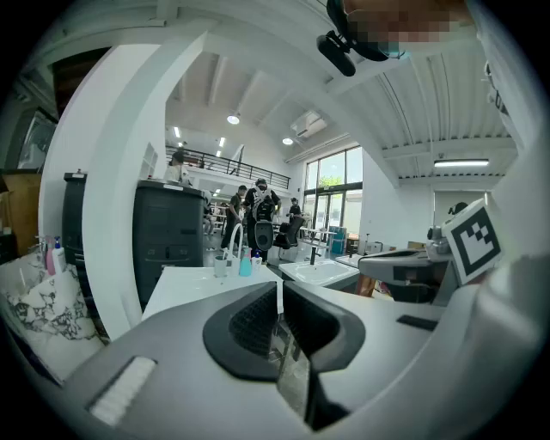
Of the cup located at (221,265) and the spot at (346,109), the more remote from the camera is the spot at (346,109).
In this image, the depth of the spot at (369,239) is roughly 3.72 m.
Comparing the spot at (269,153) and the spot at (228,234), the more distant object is the spot at (269,153).
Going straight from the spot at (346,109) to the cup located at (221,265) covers 2.23 m.
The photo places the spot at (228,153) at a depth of 5.59 m.
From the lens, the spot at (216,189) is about 5.75 m away.
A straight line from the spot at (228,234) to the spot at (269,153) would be 5.05 m long.
